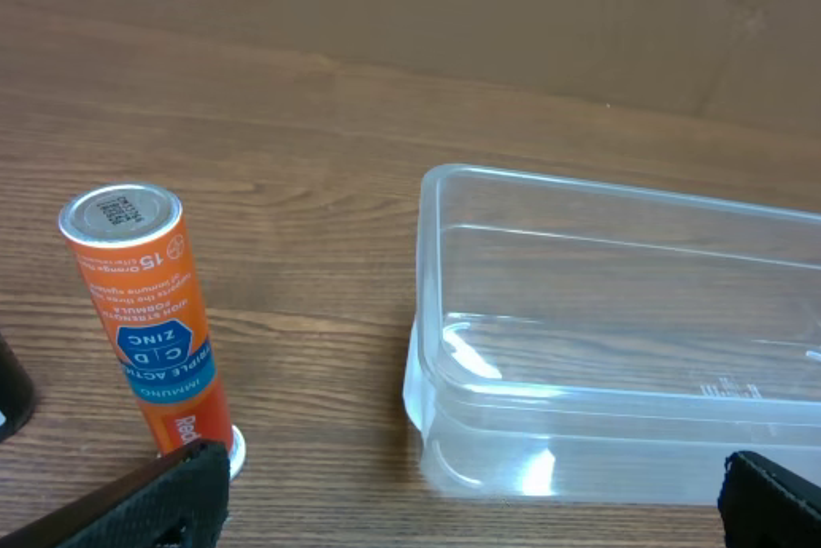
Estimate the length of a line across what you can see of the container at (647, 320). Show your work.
Physical size: about 15.0 cm
Opposite edges: (688, 503), (702, 200)
Size in pixels = sqrt((702 - 688)^2 + (503 - 200)^2) = 303 px
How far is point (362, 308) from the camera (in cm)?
30.5
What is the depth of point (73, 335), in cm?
25.4
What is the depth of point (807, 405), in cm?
18.5
